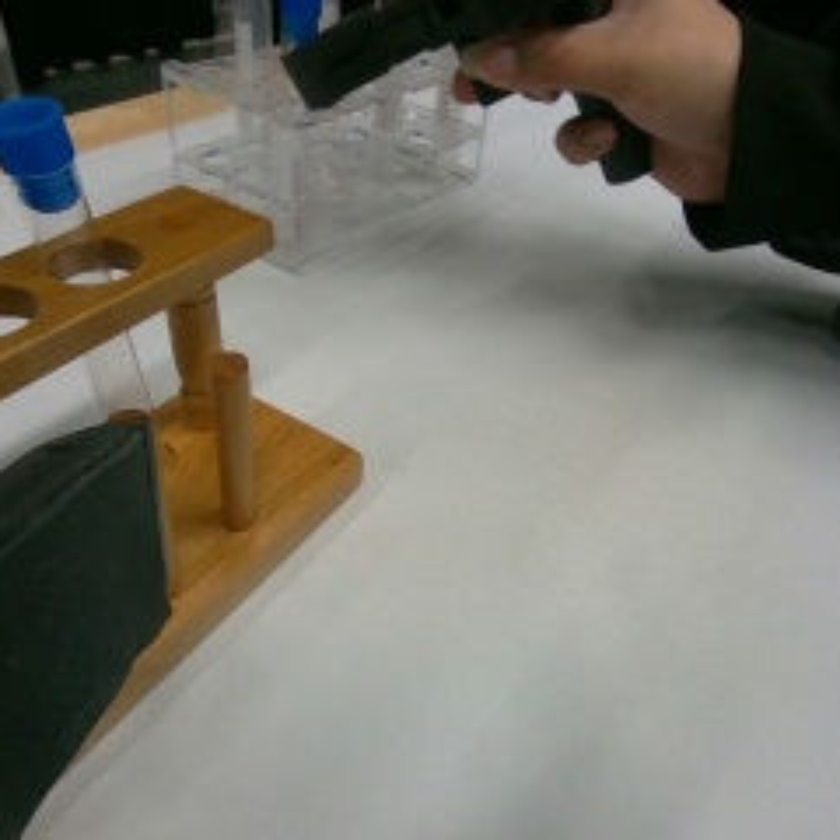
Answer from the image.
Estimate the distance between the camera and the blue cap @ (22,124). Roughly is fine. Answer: It's 16 cm away.
